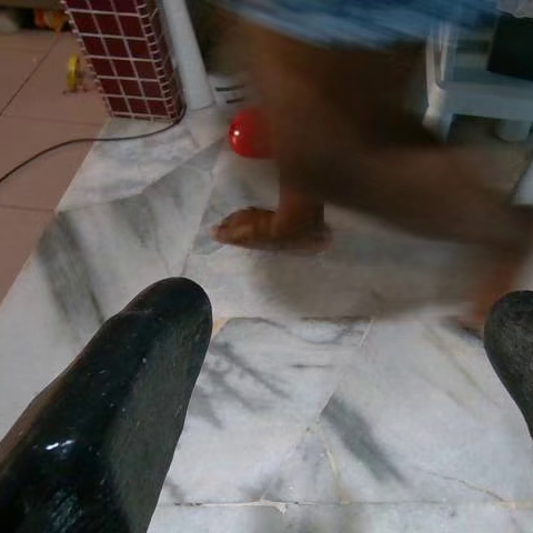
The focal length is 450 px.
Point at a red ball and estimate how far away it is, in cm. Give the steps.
Position in the image: (247, 130)
Edges: (243, 109), (252, 157)
Span in pixels = sqrt((252 - 243)**2 + (157 - 109)**2) = 49 px
True span ~ 11.8 cm
Depth = focal length * true span / span in pixels = 450 * 11.8 / 49 = 108.4 cm
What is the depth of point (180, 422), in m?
0.09
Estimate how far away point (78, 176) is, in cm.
100.8
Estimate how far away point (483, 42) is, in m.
0.84
